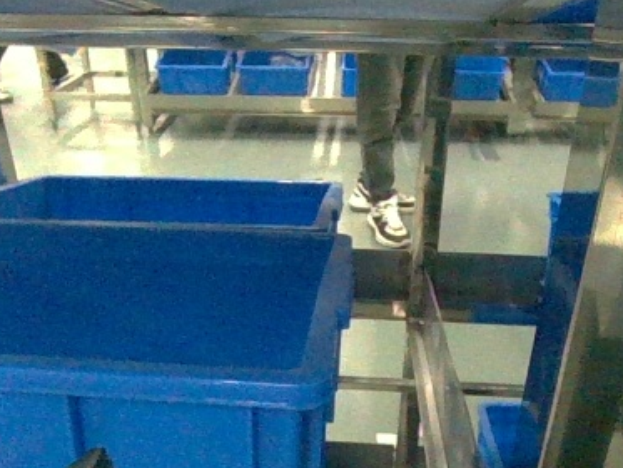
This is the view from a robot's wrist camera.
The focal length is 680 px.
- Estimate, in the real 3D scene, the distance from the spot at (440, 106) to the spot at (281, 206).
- 26.2 centimeters
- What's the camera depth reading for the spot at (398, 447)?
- 120.2 centimeters
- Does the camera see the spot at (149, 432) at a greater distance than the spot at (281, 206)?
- no
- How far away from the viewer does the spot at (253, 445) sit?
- 35.7 centimeters
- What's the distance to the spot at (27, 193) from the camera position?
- 96.6 centimeters
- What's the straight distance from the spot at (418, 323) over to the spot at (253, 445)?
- 60.0 centimeters
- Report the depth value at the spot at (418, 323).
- 92.9 centimeters
